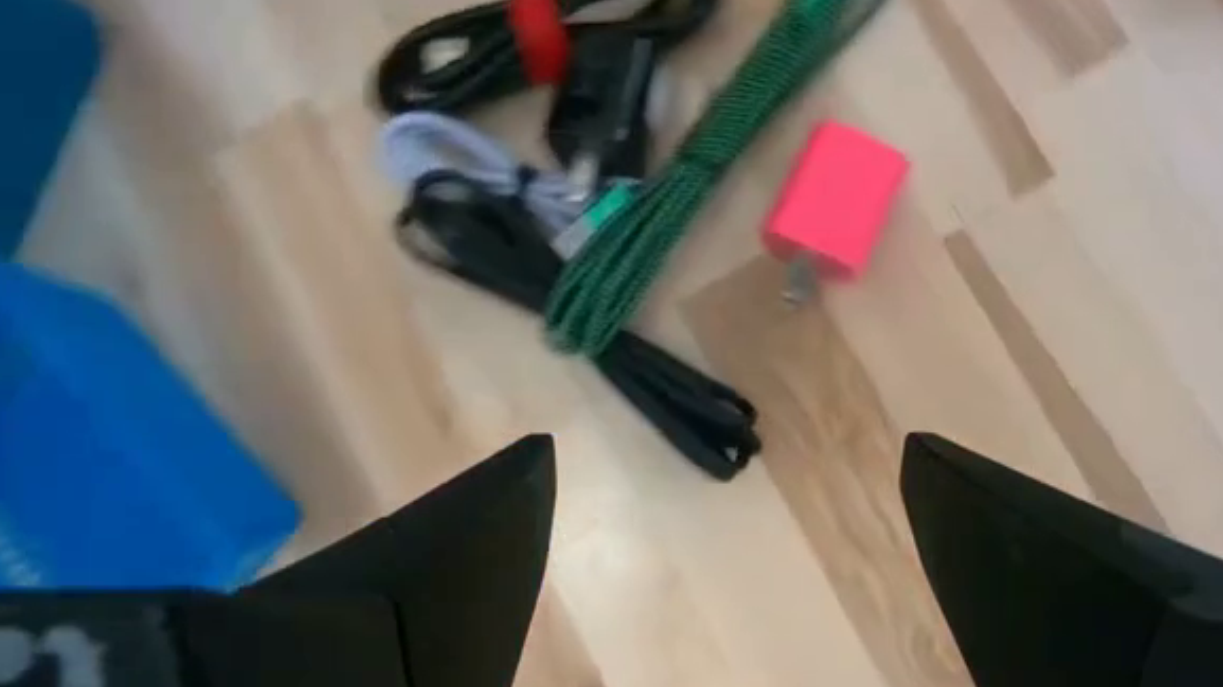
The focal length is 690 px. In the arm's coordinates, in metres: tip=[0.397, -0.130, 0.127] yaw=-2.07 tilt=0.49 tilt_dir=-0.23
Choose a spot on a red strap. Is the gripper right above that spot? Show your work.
Red strap: pixel (539, 34)
Spot straight below the gripper: (754, 447)
Gap right in the picture: about -0.068 m
Gap up in the picture: about 0.138 m
Picture right, in the arm's axes = (cos(yaw), sin(yaw)) = (cos(-2.07), sin(-2.07)) = (-0.479, -0.878)
Picture up, in the arm's axes = (-sin(yaw), cos(yaw)) = (0.878, -0.479)
Move = gap right * picture right + gap up * picture up = -0.068 * (-0.479, -0.878) + 0.138 * (0.878, -0.479) = (0.154, -0.006) m
New position = tip + move = (0.397, -0.130) + (0.154, -0.006) = (0.551, -0.136) m
Distance to move = sqrt(0.154^2 + (-0.006)^2) = 0.154 m
Lined up (within 0.02 m)? 0.154 >= 0.02, so no
